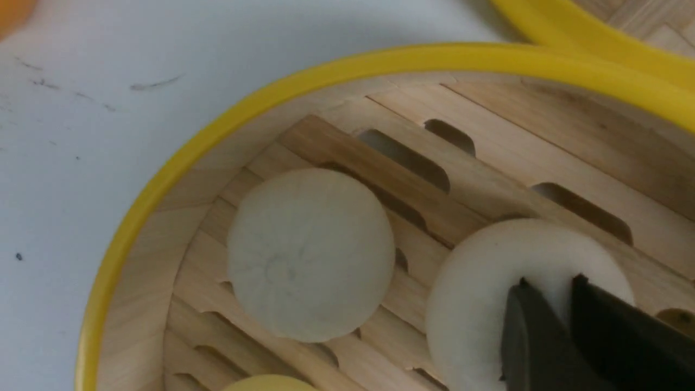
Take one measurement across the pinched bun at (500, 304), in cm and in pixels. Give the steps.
Physical size: about 5.5 cm
Endpoints: (429, 352), (595, 241)
Size in the image = sqrt((595 - 429)^2 + (352 - 241)^2) = 200 px
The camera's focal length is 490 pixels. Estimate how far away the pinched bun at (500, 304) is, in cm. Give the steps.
Depth = focal length * physical size / size in the image = 490 * 5.5 / 200 = 13.5 cm
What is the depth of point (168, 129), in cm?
23.7
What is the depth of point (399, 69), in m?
0.131
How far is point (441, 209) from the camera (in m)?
0.158
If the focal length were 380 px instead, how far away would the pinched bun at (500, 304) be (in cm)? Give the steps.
Depth = focal length * physical size / size in the image = 380 * 5.5 / 200 = 10.4 cm
